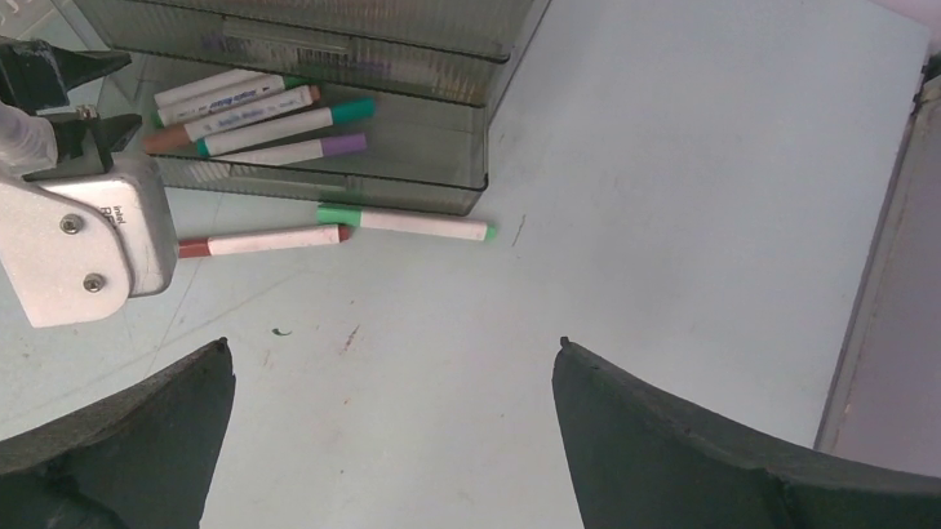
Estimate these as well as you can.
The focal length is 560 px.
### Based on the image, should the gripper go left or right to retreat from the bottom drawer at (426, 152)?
left

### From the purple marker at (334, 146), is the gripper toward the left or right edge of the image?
right

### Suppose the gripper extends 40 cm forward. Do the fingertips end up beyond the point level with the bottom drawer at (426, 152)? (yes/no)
Yes.

